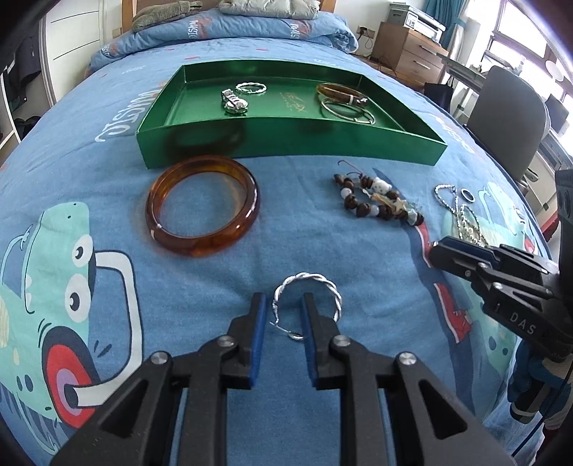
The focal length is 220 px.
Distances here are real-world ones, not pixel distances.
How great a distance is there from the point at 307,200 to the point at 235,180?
52 millimetres

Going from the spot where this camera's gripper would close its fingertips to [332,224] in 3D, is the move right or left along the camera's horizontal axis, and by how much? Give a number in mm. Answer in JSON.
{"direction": "right", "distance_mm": 31}

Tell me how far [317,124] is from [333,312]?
129 mm

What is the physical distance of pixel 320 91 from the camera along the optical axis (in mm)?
233

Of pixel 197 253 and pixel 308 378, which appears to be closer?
pixel 308 378

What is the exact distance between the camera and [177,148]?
0.444 ft

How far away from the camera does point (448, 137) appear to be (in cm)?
28.9

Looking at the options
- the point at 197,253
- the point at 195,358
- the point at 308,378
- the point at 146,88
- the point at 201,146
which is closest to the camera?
the point at 195,358

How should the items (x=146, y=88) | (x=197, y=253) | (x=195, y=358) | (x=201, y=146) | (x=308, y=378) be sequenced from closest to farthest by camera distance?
1. (x=195, y=358)
2. (x=308, y=378)
3. (x=197, y=253)
4. (x=201, y=146)
5. (x=146, y=88)

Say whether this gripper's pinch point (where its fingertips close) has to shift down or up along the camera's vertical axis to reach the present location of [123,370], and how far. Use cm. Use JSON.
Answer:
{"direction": "down", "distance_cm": 3.5}

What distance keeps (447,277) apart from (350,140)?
5.32 inches

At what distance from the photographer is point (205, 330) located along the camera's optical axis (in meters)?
0.099

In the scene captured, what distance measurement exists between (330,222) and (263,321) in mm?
76

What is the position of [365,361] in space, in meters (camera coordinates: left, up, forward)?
(-0.029, -0.042, 0.065)

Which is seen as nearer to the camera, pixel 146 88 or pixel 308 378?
pixel 308 378

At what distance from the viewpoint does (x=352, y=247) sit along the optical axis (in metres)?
0.131

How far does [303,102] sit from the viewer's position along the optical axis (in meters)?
0.228

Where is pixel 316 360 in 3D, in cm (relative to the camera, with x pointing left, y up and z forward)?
(-1.2, -4.3, 7.1)

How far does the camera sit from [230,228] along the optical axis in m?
0.120

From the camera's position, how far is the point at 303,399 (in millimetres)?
87

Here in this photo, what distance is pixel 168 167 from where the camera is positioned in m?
0.147

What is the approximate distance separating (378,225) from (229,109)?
177mm

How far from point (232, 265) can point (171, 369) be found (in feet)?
0.217

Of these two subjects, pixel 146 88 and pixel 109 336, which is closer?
pixel 109 336

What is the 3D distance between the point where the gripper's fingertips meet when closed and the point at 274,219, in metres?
0.049

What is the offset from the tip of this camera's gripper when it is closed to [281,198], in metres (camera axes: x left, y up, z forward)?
(0.001, 0.063, 0.013)

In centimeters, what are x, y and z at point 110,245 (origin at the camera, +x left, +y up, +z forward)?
(11.4, -0.3, 11.1)
